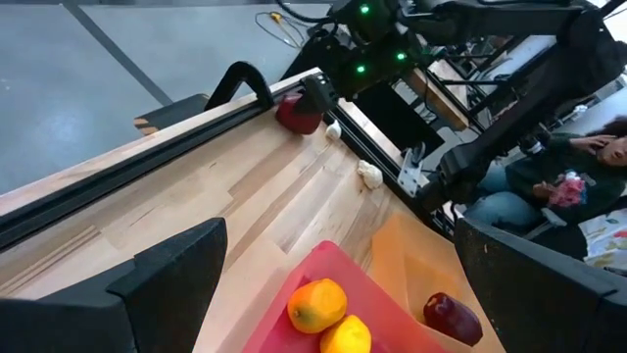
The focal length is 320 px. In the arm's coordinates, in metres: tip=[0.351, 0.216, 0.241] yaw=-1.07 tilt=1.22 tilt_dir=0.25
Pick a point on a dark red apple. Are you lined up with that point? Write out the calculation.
Dark red apple: at (452, 319)
Where the gripper would land, going straight down: below the image
Gap right in the image ≈ 0.373 m
Gap up in the image ≈ 0.124 m
Image right, in the arm's axes = (cos(yaw), sin(yaw)) = (cos(-1.07), sin(-1.07)) = (0.480, -0.877)
Image up, in the arm's axes = (-sin(yaw), cos(yaw)) = (0.877, 0.480)
Move = gap right × image right + gap up × image up = 0.373 × (0.480, -0.877) + 0.124 × (0.877, 0.480) = (0.288, -0.268) m
Goal = tip + move = (0.351, 0.216) + (0.288, -0.268) = (0.639, -0.052) m
Distance to move = √(0.288² + (-0.268)²) = 0.393 m
Lined up (within 0.02 m)? 0.393 ≥ 0.02, so no
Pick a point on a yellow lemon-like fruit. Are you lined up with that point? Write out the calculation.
Yellow lemon-like fruit: at (347, 338)
Where the gripper would land, going straight down: below the image
Gap right in the image ≈ 0.173 m
Gap up in the image ≈ 0.059 m
Image right, in the arm's axes = (cos(yaw), sin(yaw)) = (cos(-1.07), sin(-1.07)) = (0.480, -0.877)
Image up, in the arm's axes = (-sin(yaw), cos(yaw)) = (0.877, 0.480)
Move = gap right × image right + gap up × image up = 0.173 × (0.480, -0.877) + 0.059 × (0.877, 0.480) = (0.135, -0.123) m
Goal = tip + move = (0.351, 0.216) + (0.135, -0.123) = (0.486, 0.093) m
Distance to move = √(0.135² + (-0.123)²) = 0.183 m
Lined up (within 0.02 m)? 0.183 ≥ 0.02, so no
